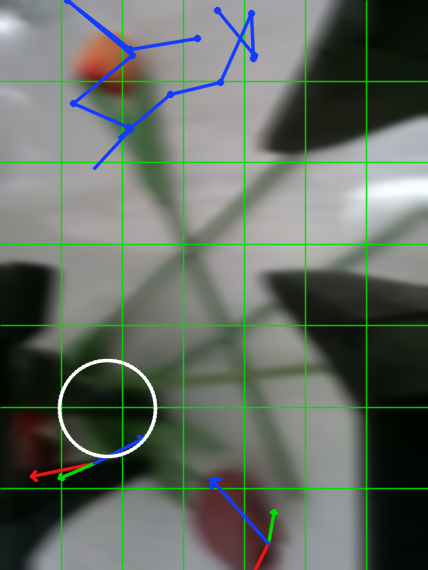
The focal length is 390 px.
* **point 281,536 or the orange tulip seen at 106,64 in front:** point 281,536
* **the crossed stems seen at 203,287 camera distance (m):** 0.241
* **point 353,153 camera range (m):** 0.196
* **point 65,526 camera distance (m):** 0.306
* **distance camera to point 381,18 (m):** 0.049
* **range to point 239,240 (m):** 0.231
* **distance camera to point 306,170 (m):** 0.210
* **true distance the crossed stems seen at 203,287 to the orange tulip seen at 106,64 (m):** 0.172
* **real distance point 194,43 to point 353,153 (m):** 0.143
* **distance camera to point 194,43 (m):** 0.250
